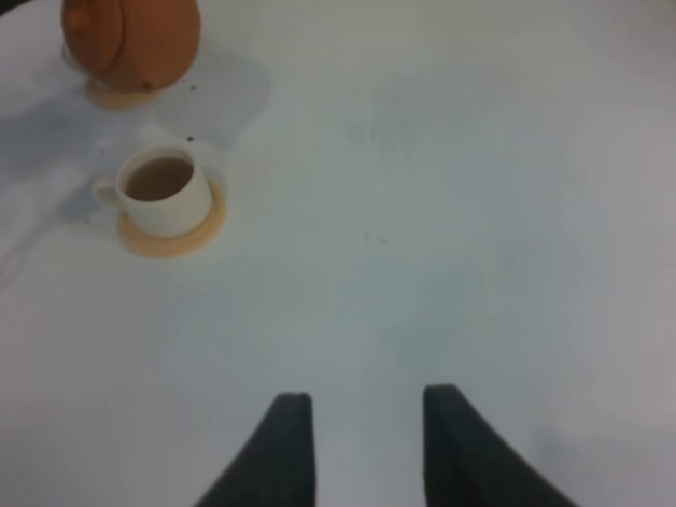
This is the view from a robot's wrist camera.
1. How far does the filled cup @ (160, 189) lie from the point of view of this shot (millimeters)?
Approximately 472 mm.
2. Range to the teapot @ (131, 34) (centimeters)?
Approximately 40.1 cm.
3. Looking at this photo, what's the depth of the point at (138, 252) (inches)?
Approximately 18.5 in.
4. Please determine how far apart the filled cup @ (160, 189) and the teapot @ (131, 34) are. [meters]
Approximately 0.113 m.
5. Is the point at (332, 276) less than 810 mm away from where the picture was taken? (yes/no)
Yes.
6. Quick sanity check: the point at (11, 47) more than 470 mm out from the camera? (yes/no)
Yes.
